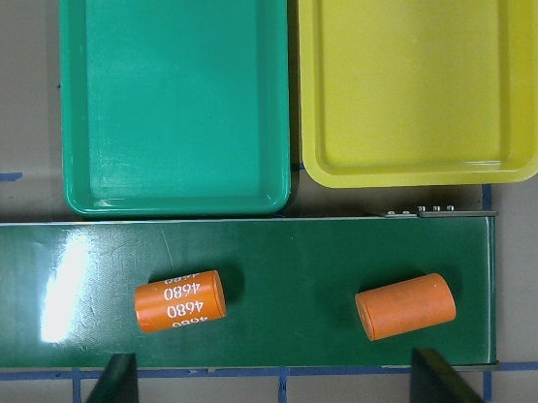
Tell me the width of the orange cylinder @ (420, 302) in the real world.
I'd say 1.8 inches.

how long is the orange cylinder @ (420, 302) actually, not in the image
close to 3.5 inches

